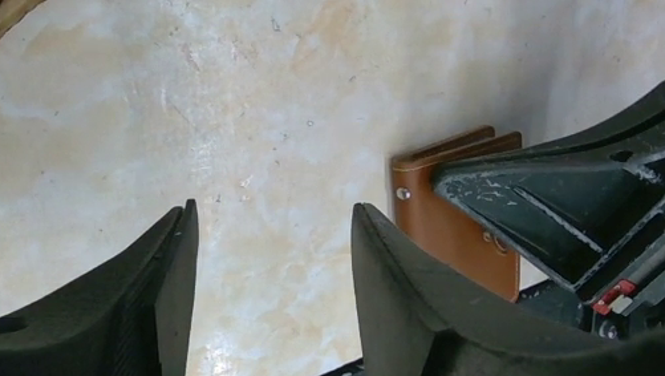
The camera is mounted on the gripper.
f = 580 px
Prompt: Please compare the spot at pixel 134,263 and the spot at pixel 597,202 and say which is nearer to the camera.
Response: the spot at pixel 134,263

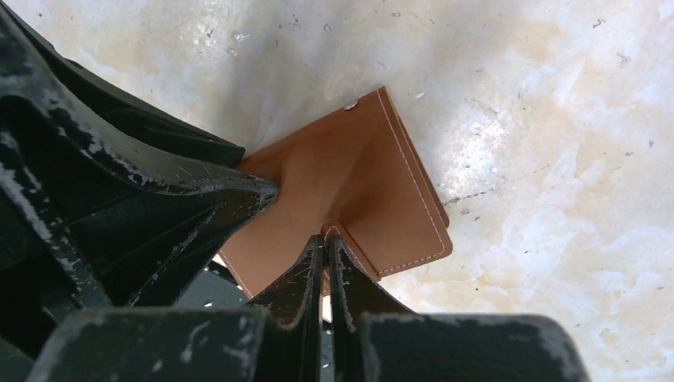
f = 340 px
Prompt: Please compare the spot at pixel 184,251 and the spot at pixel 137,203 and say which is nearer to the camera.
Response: the spot at pixel 137,203

